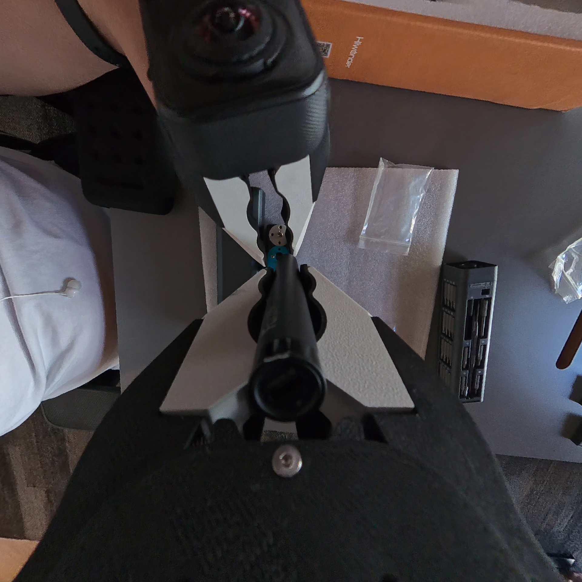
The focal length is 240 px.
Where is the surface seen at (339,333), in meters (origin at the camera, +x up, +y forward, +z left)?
(-0.015, 0.088, -0.018)

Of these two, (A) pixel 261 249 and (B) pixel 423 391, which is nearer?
(B) pixel 423 391

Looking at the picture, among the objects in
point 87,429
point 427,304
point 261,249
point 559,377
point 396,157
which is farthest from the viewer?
point 87,429

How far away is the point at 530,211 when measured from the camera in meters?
0.274

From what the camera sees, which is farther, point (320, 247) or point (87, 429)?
point (87, 429)

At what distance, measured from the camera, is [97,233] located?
1.013ft

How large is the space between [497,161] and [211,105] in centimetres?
33.0

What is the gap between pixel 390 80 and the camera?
0.230 m

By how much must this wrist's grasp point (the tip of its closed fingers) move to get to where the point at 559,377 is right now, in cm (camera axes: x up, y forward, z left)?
(-13.1, 18.0, -36.7)

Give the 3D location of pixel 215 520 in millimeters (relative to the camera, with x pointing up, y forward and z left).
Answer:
(-40, 43, 13)

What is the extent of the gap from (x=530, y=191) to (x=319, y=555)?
37.8cm

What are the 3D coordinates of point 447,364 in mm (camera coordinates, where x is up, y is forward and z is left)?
(-91, 301, -193)

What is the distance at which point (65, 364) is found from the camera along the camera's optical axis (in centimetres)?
30.3

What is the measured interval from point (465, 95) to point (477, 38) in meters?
0.087

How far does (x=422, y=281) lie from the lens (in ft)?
0.958

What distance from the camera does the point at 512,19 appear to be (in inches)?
6.55

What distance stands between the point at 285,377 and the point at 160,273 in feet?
0.920

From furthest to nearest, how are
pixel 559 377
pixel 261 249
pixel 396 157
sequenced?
pixel 559 377 > pixel 396 157 > pixel 261 249

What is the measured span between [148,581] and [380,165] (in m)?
0.300

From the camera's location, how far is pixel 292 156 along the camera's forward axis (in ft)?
0.226

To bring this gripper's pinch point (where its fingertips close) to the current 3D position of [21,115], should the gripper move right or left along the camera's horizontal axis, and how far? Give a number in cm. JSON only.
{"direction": "left", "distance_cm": 94.6}

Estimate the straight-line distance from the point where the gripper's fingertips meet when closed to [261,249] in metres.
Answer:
0.063

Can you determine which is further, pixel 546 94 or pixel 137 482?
pixel 546 94

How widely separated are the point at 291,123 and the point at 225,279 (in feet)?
0.662

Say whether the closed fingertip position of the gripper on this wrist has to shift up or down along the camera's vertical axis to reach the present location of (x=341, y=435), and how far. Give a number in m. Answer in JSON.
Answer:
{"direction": "down", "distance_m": 0.047}

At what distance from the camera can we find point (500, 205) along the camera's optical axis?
10.72 inches

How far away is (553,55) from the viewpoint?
0.566 ft
